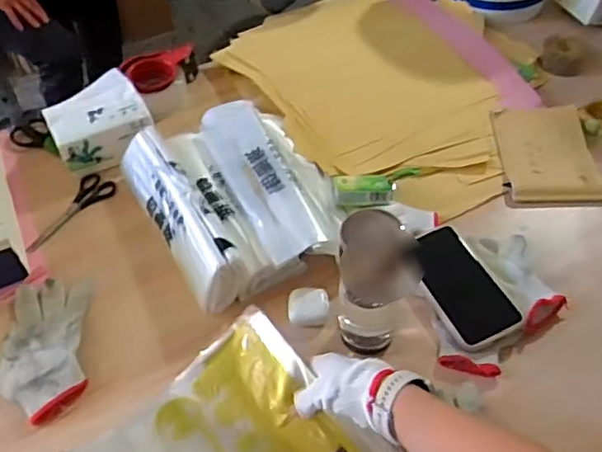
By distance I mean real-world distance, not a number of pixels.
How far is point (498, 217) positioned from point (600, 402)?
26.6cm

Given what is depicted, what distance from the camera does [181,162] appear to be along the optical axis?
33.89 inches

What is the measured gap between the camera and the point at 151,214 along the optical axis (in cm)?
79.8

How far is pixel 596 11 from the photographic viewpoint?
3.484ft

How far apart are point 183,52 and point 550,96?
2.309ft

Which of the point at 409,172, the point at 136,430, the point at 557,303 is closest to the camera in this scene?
the point at 136,430

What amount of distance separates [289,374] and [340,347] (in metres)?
0.100

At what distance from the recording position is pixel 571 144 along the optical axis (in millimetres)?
861

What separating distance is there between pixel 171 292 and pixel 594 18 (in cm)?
90.1

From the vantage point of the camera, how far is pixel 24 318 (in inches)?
28.69

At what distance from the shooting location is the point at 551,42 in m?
1.008

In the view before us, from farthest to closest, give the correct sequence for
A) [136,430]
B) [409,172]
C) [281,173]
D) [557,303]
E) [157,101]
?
[157,101]
[409,172]
[281,173]
[557,303]
[136,430]

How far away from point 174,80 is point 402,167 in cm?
41.1

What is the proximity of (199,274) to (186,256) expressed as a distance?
3.6cm

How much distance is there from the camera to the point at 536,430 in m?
0.781

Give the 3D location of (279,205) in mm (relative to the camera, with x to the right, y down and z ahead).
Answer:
(-27, -26, 753)

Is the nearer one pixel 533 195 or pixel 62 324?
pixel 62 324

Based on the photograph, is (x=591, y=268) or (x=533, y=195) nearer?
(x=591, y=268)

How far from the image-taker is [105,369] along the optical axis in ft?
2.272

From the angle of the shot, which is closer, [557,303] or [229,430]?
[229,430]

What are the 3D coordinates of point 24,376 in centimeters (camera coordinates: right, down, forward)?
(-31.1, 16.9, 66.7)

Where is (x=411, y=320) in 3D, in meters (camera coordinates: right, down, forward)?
(0.132, 0.113, 0.711)

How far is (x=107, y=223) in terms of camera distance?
83.8 cm
